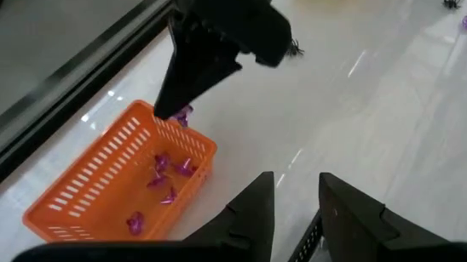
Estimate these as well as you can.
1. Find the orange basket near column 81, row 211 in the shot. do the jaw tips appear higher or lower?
Higher.
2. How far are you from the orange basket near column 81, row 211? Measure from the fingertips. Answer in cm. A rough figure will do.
29 cm.
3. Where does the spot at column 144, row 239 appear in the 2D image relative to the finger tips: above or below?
Below.
